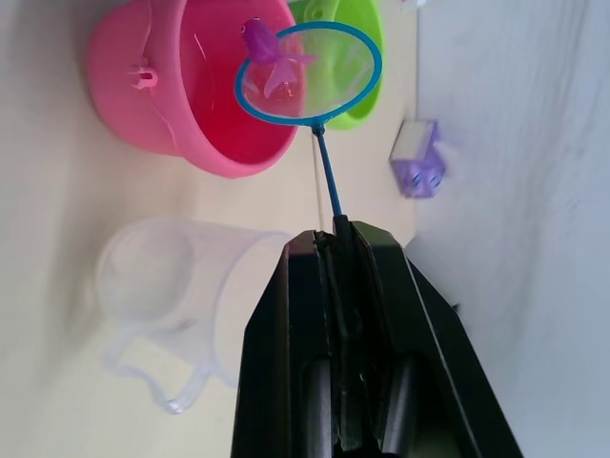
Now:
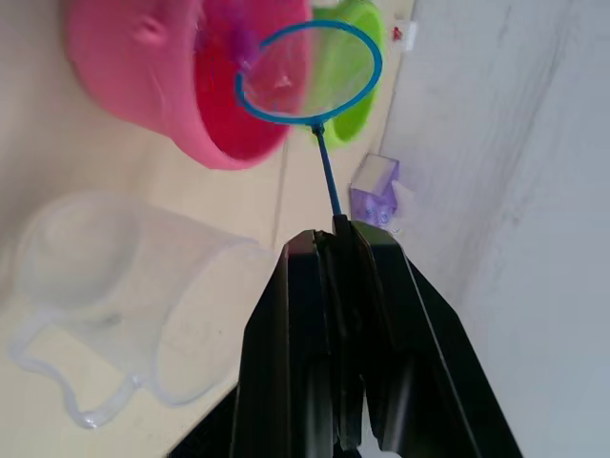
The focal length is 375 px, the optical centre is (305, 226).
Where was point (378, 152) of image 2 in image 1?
[415, 115]
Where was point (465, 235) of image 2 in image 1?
[525, 180]
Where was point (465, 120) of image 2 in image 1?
[500, 61]
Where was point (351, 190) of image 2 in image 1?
[393, 161]
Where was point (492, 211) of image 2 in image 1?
[550, 149]
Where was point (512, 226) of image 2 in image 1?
[576, 160]
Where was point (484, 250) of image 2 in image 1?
[550, 192]
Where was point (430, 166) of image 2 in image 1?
[472, 118]
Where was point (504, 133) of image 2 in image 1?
[547, 62]
